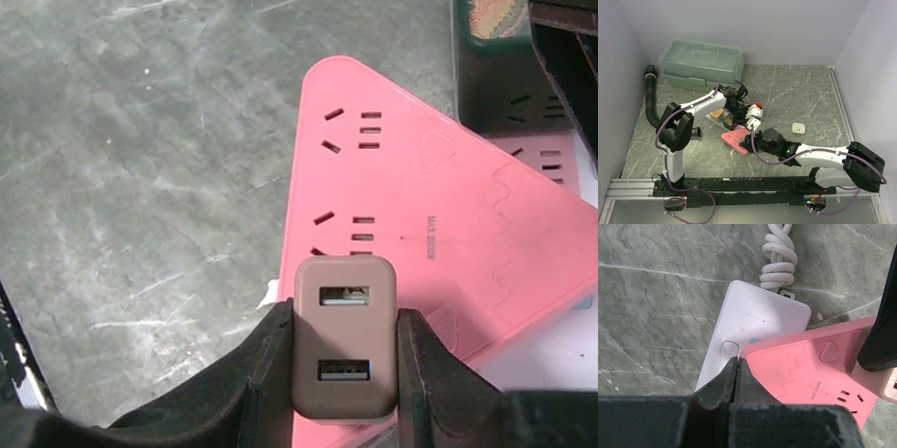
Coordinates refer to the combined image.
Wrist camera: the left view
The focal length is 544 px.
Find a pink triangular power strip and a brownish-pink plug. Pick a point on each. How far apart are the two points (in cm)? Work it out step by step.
Pink triangular power strip: pixel (423, 204), depth ≈ 19.0 cm
Brownish-pink plug: pixel (345, 354), depth ≈ 12.9 cm
Gap in the image plane ≈ 4.7 cm
Depth gap = 19.0 − 12.9 = 6.1 cm
Total distance = √(gap in the image plane² + depth gap²) = √(4.7² + 6.1²) = 7.7 cm
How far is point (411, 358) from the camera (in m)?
0.104
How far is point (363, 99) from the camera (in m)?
0.203
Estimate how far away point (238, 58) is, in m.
0.292
